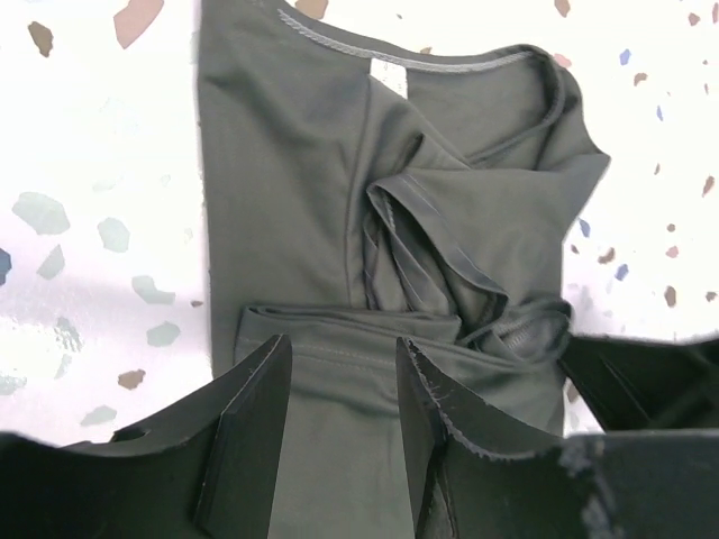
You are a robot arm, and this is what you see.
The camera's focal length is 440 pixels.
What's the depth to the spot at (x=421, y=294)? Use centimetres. 24 centimetres.
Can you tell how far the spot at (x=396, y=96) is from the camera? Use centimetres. 24 centimetres.
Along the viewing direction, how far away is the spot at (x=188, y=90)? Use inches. 8 inches.
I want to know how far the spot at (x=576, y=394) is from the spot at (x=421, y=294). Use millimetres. 173 millimetres.
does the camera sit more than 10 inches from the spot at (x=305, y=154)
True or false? False.
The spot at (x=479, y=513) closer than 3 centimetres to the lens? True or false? False.
